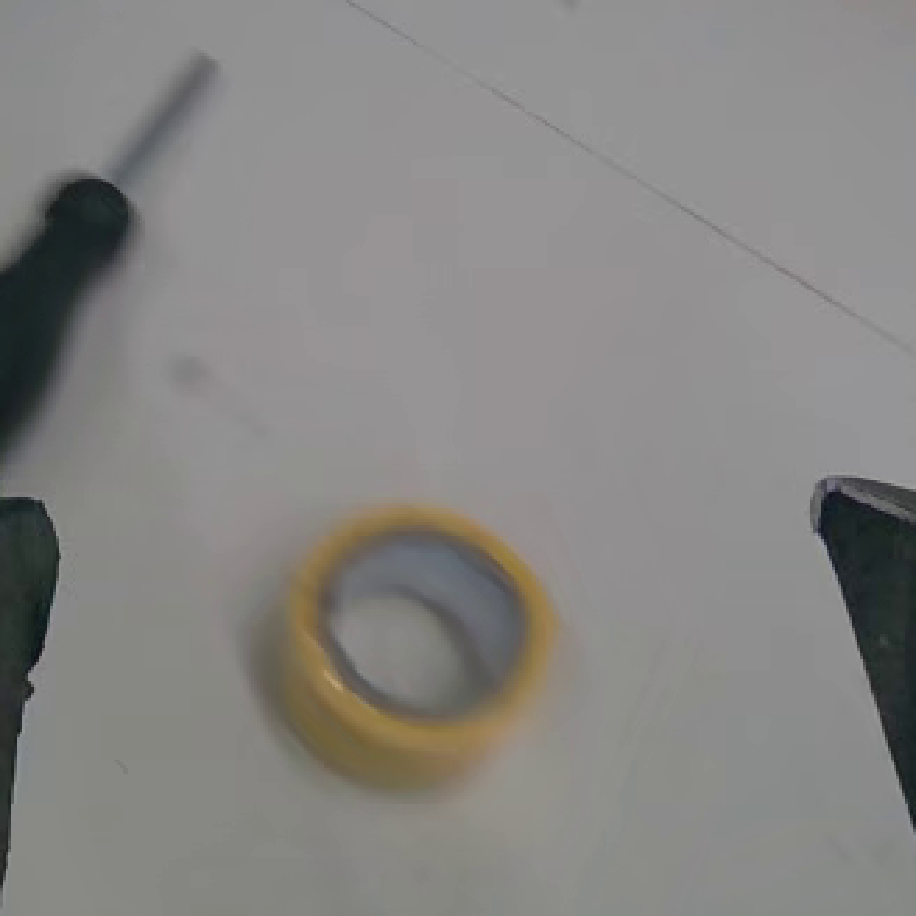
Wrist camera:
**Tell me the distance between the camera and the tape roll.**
Roughly 18.9 centimetres.

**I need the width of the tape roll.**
Around 4.8 centimetres across.

